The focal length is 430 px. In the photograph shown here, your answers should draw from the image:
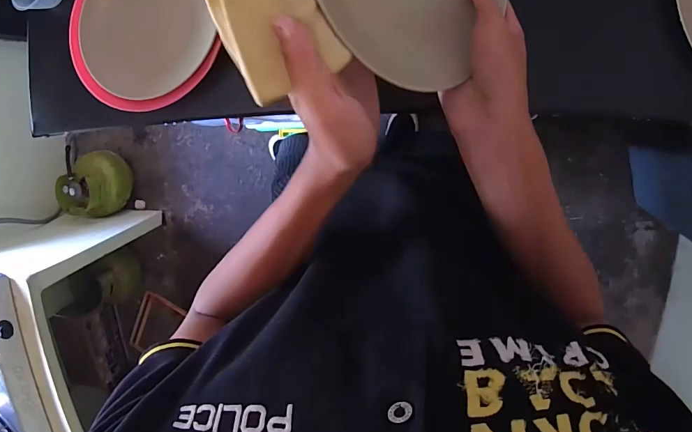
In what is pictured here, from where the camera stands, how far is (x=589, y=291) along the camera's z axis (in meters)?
0.355

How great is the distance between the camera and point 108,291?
1.478 meters

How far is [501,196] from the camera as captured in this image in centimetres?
31.9

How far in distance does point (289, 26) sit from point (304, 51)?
0.63 inches

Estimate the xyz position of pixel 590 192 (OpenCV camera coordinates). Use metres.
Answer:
(0.956, -0.084, 1.478)

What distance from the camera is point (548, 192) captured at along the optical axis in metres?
0.313

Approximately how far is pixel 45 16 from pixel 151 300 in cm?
153.8

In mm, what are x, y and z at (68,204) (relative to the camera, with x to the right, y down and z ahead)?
(-1075, -37, 1417)

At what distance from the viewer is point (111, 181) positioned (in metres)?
1.478

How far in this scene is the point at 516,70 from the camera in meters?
0.283

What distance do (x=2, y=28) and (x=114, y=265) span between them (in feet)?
3.663

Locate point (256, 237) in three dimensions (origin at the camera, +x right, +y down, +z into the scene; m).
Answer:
(-0.077, 0.019, 0.365)

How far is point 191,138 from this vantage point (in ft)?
5.114

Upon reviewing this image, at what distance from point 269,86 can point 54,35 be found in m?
0.480

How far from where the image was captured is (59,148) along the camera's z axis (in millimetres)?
1326

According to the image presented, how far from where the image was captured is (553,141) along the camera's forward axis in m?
1.398
